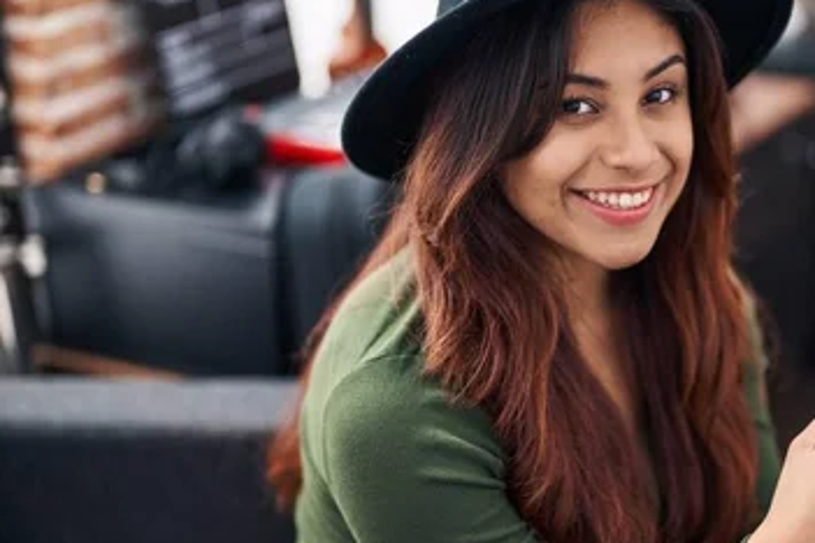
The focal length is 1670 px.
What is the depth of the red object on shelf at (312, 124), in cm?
251.1
